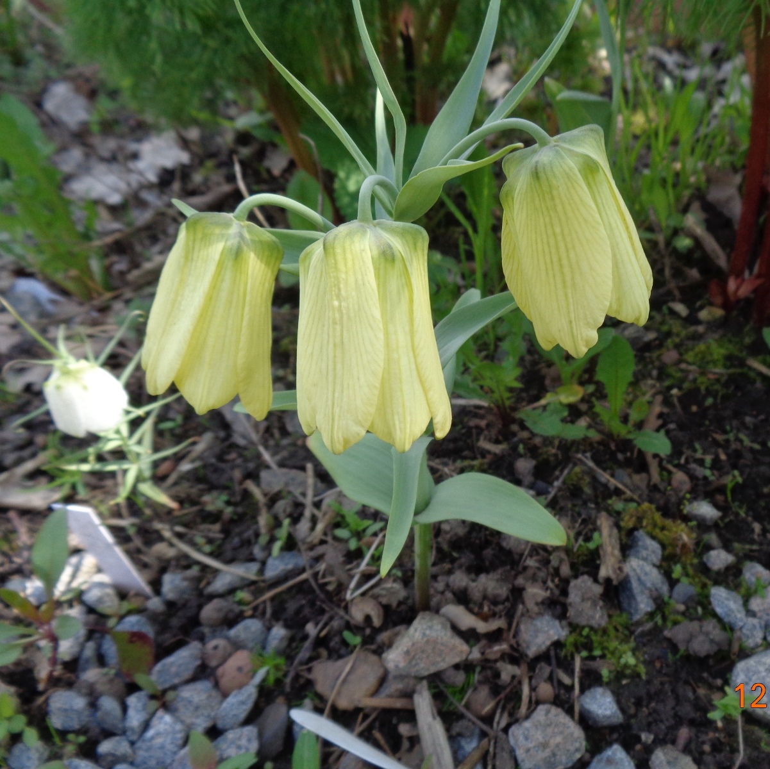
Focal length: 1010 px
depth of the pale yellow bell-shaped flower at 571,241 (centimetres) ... 19.7
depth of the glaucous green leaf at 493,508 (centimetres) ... 22.9
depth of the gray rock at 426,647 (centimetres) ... 25.7
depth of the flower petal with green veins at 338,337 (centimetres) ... 19.0
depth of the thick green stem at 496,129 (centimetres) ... 19.8
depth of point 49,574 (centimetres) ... 27.6
